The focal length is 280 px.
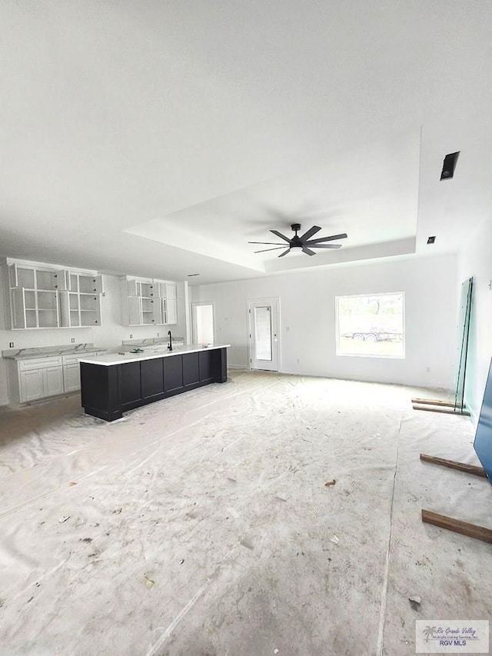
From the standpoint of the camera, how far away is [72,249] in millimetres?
4355

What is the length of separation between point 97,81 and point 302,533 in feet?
9.58

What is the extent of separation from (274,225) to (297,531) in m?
3.79

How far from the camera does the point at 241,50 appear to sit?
49.0 inches

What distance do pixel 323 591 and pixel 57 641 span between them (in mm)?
1309

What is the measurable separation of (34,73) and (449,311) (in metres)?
6.47

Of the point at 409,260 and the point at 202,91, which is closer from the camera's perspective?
the point at 202,91

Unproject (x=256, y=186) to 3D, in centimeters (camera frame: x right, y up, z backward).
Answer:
(11, 151, -299)

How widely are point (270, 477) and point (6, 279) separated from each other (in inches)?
222

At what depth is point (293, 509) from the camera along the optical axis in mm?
2160

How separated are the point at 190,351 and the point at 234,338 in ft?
9.17

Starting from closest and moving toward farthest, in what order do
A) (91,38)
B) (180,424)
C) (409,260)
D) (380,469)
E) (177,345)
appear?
(91,38)
(380,469)
(180,424)
(409,260)
(177,345)

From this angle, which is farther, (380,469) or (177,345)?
(177,345)

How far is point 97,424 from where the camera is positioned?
3947 mm

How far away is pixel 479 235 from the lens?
357cm

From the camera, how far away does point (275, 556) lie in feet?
5.72

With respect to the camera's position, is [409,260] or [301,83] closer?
[301,83]

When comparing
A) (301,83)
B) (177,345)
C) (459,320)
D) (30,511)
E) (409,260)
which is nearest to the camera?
(301,83)

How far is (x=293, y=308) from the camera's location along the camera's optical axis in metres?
7.20

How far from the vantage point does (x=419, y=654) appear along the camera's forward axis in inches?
48.3

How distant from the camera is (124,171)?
7.27ft

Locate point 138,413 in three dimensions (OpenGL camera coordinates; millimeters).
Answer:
(-1689, -1344, -4398)

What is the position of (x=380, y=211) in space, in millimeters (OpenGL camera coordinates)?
(1812, 1568, -3773)
